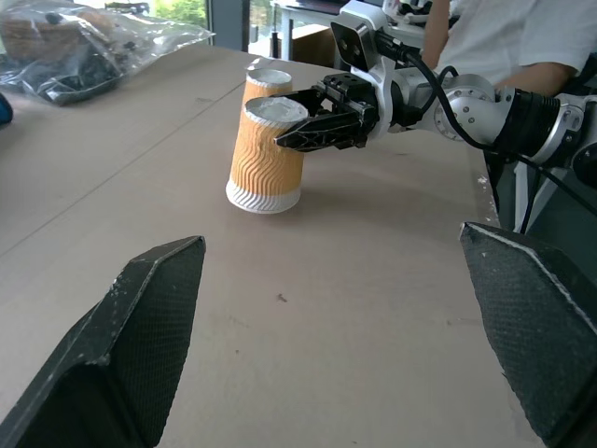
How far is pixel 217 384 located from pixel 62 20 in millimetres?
561

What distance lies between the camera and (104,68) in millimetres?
519

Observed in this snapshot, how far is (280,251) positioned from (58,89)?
390 mm

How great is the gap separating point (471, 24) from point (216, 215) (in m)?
0.964

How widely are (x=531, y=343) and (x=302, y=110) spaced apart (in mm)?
282

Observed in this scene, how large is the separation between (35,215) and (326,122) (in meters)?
0.266

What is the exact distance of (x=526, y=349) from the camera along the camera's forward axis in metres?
0.075

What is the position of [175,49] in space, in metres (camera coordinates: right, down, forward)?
(-0.219, -0.313, 0.645)

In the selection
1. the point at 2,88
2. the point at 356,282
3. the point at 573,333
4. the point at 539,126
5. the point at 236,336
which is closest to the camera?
the point at 573,333

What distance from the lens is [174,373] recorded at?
78mm

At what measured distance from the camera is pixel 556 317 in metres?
0.065

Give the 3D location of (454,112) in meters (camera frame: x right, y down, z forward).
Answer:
(0.150, -0.110, 0.354)

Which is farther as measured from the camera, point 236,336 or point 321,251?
point 321,251

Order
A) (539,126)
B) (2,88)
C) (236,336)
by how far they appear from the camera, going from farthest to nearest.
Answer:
(2,88), (539,126), (236,336)

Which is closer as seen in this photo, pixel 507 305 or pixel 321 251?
pixel 507 305

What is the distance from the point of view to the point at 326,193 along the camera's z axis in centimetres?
38.1

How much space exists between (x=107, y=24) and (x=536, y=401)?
698mm

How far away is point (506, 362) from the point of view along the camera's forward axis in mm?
83

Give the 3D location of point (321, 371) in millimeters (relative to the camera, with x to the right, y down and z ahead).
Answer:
(13, 91, 226)

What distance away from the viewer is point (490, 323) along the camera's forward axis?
9.2cm

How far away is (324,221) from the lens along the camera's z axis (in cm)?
34.5

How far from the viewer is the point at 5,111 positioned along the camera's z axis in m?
0.418

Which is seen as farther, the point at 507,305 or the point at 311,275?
the point at 311,275
